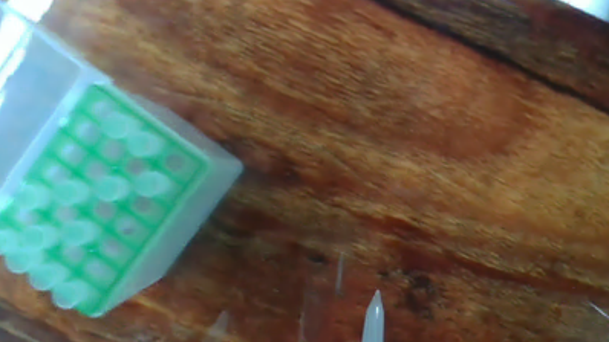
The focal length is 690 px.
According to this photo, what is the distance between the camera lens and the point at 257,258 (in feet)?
1.86

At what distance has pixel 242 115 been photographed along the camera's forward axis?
57.0 cm

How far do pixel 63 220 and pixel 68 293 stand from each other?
1.77 inches

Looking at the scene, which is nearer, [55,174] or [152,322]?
[55,174]

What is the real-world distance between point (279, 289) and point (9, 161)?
8.60 inches

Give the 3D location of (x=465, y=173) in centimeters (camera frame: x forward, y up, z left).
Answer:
(54.8, -0.2, -13.0)

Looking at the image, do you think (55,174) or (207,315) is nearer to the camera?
(55,174)

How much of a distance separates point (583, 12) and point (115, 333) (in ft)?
1.51

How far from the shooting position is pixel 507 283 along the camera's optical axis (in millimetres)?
544

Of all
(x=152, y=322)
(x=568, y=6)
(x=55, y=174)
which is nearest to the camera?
(x=55, y=174)

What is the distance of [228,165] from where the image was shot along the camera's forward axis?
1.737ft

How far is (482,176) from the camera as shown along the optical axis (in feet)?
1.79

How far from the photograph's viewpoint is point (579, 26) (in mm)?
539

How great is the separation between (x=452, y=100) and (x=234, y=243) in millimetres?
212

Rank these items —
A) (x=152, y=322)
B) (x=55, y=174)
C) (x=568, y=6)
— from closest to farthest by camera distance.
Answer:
(x=55, y=174) < (x=568, y=6) < (x=152, y=322)

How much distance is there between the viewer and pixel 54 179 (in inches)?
17.51

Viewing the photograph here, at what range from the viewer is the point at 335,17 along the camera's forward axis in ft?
1.84

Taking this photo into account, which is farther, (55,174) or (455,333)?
(455,333)

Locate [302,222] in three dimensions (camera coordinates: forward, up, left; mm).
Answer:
(564, -42, 2)

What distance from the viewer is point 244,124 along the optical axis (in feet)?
1.87

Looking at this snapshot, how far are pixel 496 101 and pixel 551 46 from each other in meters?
0.06

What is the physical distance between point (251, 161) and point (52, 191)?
0.17 meters

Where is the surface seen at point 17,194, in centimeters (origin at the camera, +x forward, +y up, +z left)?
(44.9, -1.5, 17.5)
